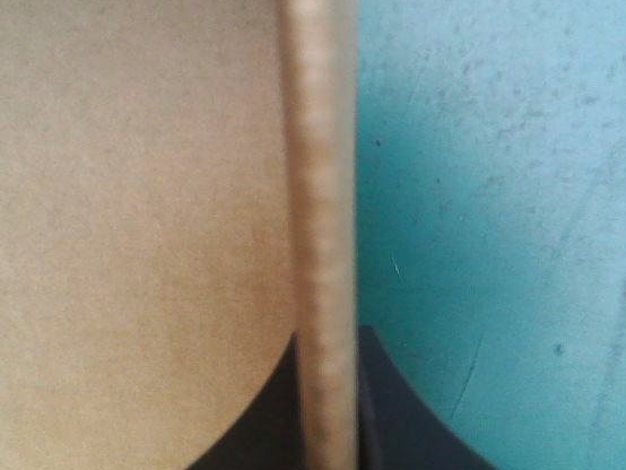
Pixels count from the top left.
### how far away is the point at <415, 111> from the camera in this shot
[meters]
0.242 m or so.

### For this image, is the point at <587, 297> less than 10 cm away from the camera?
No.

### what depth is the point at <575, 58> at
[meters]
Looks like 0.222 m.

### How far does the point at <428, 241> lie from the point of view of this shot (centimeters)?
Maybe 24.6 cm.

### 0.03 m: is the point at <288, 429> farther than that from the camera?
Yes.

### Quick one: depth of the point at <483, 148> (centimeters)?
The depth is 23.6 cm.

